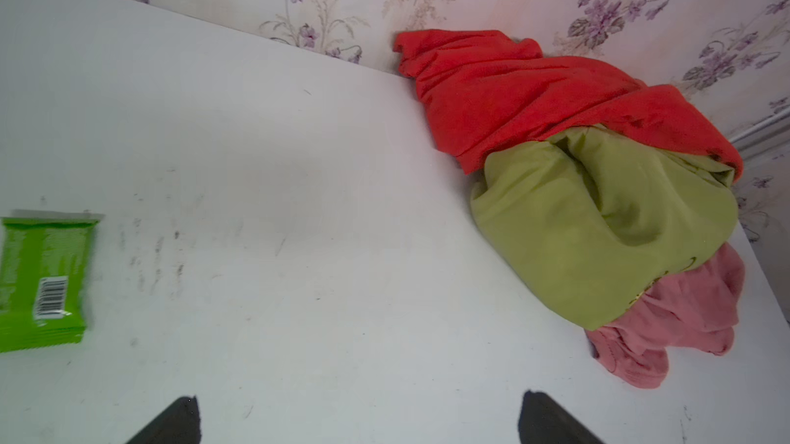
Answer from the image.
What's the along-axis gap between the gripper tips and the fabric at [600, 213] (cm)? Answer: 20.3 centimeters
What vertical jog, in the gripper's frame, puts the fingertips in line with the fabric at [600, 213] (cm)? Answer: 3.6 centimeters down
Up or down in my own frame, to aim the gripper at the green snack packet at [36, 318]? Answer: down
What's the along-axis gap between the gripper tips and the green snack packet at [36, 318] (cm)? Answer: 10.3 centimeters
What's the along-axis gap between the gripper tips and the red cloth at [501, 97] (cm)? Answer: 29.2 centimeters
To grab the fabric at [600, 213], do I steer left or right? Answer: right
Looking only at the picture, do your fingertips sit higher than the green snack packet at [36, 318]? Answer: no
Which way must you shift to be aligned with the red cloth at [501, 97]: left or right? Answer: right
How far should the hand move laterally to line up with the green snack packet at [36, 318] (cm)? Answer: 20.5 centimeters left
